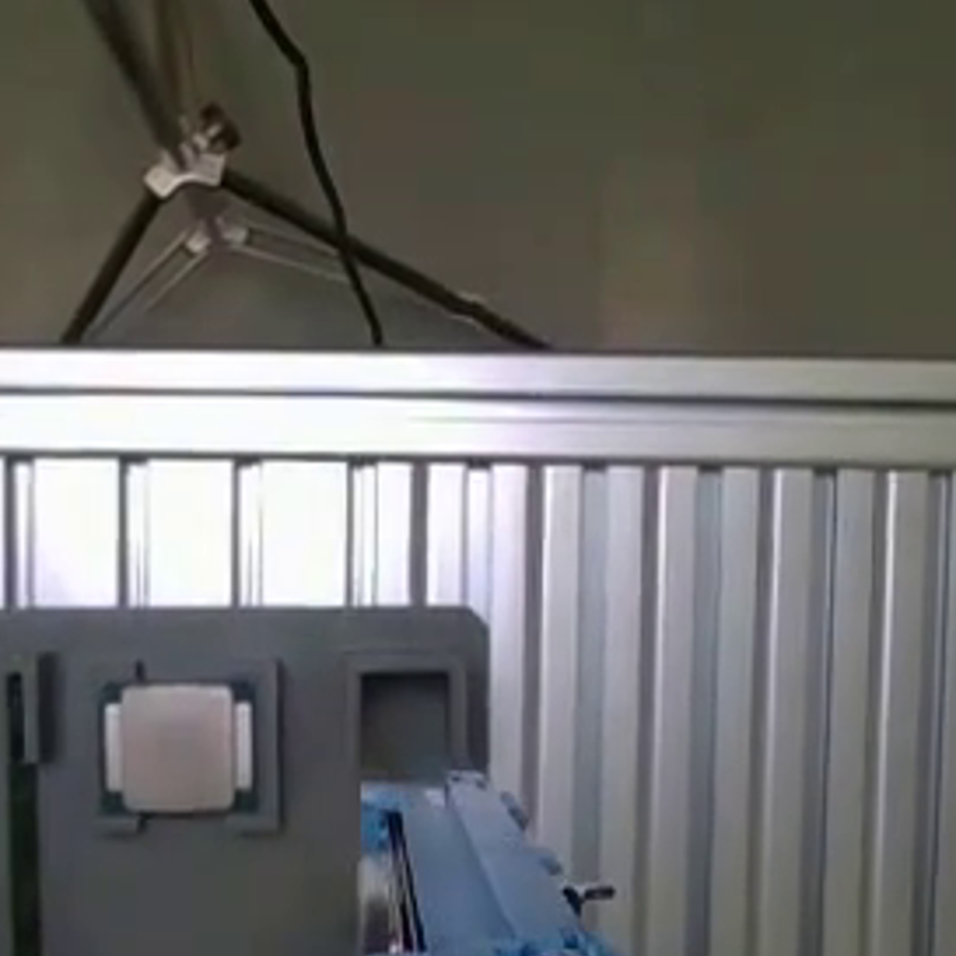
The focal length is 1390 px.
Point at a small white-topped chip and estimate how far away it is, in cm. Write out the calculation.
Pixel: (176, 747)
Endpoints: (103, 752), (253, 752)
Size in the image = 253 - 103 = 150 px
True size ≈ 5.0 cm
Depth = focal length × true size / size in the image = 1390 × 5.0 / 150 = 46.3 cm
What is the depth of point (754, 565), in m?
0.481
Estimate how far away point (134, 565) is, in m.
0.479
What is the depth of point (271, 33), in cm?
124.1
